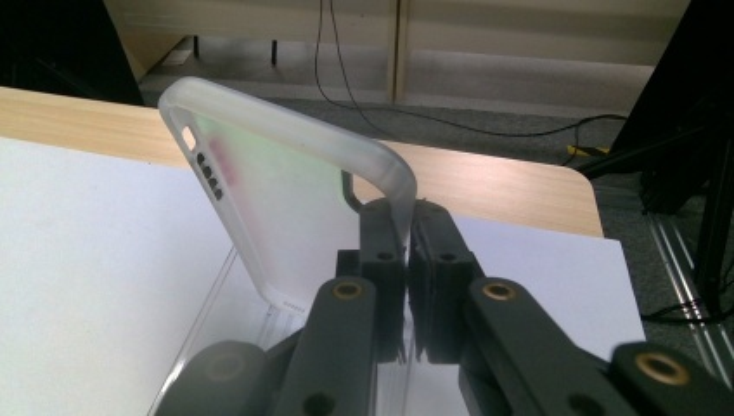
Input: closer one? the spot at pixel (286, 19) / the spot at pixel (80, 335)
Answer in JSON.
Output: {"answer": "spot at pixel (80, 335)"}
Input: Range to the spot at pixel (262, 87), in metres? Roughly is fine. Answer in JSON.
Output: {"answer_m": 1.7}
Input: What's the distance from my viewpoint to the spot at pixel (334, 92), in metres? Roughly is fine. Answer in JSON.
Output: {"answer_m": 1.7}
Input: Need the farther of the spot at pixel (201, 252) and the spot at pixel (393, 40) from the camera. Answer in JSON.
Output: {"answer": "spot at pixel (393, 40)"}
